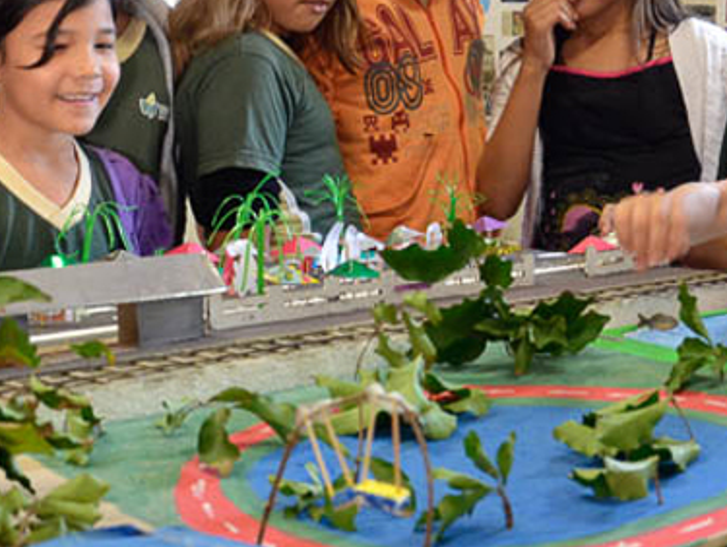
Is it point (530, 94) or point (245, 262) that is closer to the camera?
point (245, 262)

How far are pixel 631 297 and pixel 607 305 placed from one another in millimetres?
60

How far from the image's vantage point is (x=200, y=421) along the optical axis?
1463 mm

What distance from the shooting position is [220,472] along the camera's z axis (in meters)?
1.29

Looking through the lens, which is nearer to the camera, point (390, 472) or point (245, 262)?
point (390, 472)

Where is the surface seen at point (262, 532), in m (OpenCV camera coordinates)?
(-0.07, 0.19, 1.08)

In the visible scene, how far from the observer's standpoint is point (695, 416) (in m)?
1.44

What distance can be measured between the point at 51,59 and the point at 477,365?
3.05 ft

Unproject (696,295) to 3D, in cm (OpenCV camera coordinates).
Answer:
(51, 3, 210)

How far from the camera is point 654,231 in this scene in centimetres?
155

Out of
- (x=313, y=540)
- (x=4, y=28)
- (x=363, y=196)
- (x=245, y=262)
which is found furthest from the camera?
(x=363, y=196)

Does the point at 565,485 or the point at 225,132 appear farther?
the point at 225,132

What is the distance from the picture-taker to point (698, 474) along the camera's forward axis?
125cm

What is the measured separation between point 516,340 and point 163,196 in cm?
103

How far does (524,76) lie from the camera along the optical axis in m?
2.74

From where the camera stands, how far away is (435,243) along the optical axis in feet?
6.41

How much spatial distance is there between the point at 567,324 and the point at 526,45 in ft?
3.79

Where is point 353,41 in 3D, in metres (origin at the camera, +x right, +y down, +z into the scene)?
(-0.02, -0.44, 2.64)

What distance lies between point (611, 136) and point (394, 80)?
439mm

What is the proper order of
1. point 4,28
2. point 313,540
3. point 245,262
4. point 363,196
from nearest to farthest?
point 313,540
point 245,262
point 4,28
point 363,196

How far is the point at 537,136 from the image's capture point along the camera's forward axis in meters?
2.80

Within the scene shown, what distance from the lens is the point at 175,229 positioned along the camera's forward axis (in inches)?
103

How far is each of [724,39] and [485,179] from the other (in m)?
0.56
